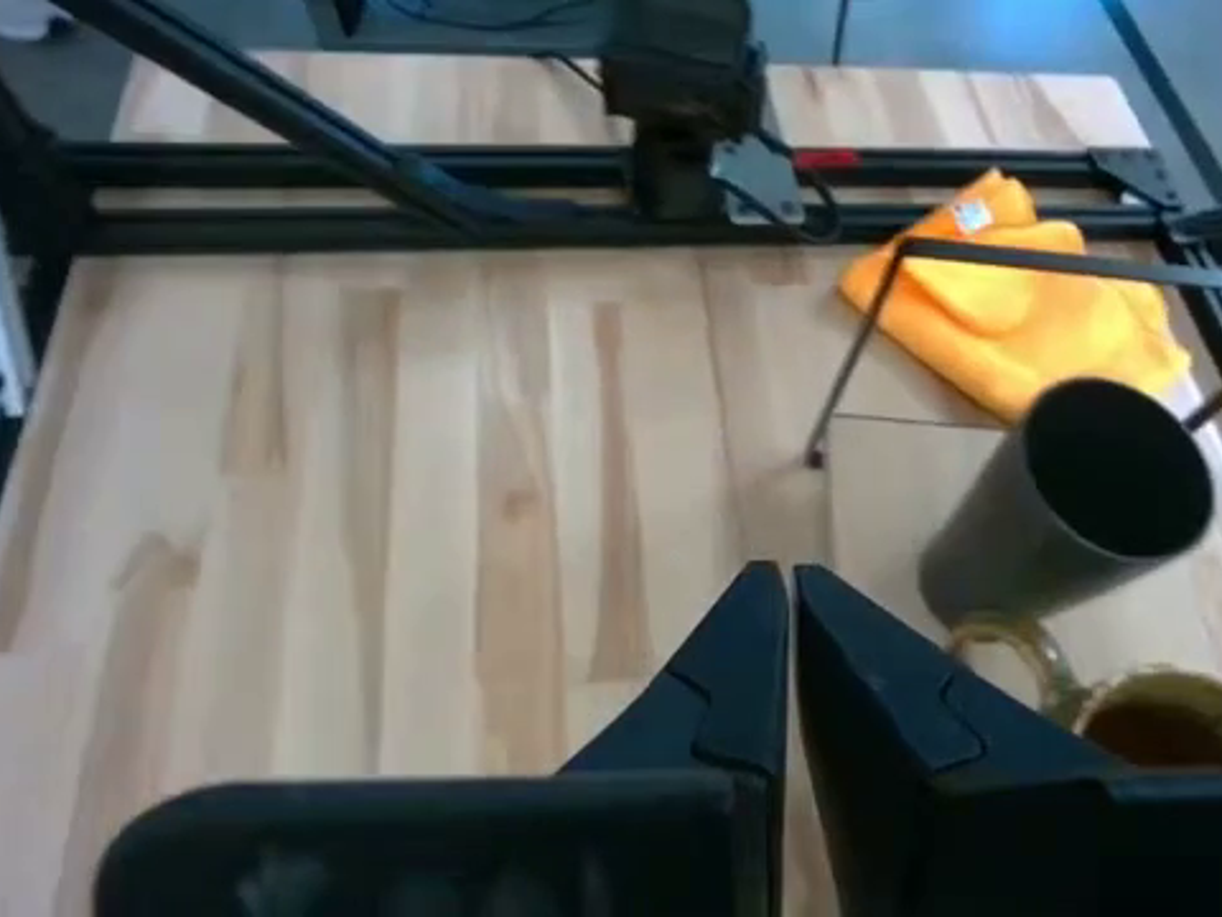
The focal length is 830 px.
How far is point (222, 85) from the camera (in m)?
0.400
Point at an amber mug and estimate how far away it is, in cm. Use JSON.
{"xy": [1169, 717], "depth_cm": 30.7}
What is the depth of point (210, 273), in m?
0.491
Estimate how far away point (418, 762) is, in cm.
38.2
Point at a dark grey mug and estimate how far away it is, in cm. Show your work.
Location: (1123, 505)
Edges: (1014, 430), (1096, 594)
Apparent span = sqrt((1096 - 1014)^2 + (594 - 430)^2) = 183 px
Actual span: about 7.1 cm
Depth = focal length * actual span / apparent span = 830 * 7.1 / 183 = 32.2 cm
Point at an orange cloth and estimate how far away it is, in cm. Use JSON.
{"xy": [1011, 329], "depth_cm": 53.6}
